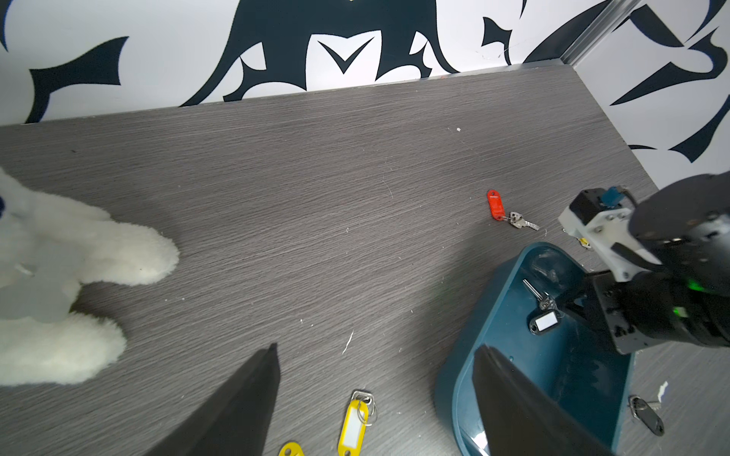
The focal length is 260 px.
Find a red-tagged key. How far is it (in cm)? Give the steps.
Position in the image: (492, 195)
Edge pixels: (492, 189), (500, 220)
Apparent size = sqrt((500 - 492)^2 + (220 - 189)^2) = 32 px
Actual size: about 5.0 cm
Distance from the camera = focal length * actual size / apparent size = 260 * 5.0 / 32 = 40.6 cm
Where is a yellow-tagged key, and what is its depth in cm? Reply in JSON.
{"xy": [356, 423], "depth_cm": 25.8}
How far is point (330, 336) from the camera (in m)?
0.285
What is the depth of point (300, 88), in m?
0.406
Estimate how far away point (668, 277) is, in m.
0.204
